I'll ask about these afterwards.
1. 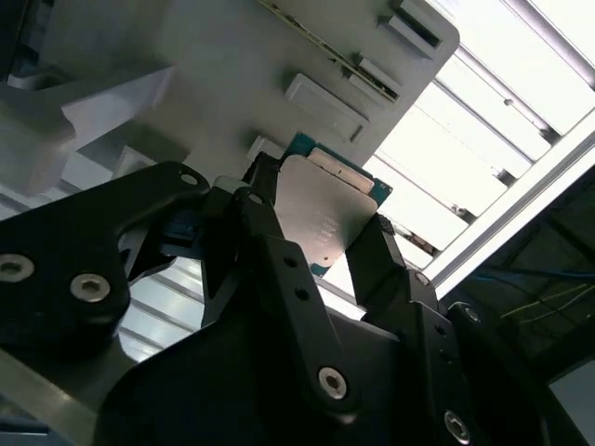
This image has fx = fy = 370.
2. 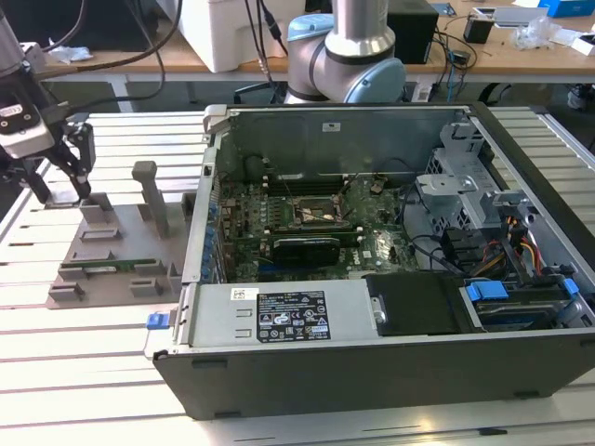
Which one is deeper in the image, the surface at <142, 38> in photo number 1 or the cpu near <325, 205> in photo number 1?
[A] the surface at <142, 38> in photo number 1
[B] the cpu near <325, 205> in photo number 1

[A] the surface at <142, 38> in photo number 1

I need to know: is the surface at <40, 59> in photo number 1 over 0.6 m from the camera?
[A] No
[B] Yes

[A] No

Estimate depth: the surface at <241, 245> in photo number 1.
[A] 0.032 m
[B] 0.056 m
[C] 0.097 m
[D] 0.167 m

[C] 0.097 m

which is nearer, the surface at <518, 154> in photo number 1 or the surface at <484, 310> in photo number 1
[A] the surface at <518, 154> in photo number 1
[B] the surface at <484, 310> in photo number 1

[A] the surface at <518, 154> in photo number 1

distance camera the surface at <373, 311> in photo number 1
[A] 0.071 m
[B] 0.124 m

[B] 0.124 m

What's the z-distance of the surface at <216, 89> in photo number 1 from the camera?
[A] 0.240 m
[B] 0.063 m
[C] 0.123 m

[A] 0.240 m

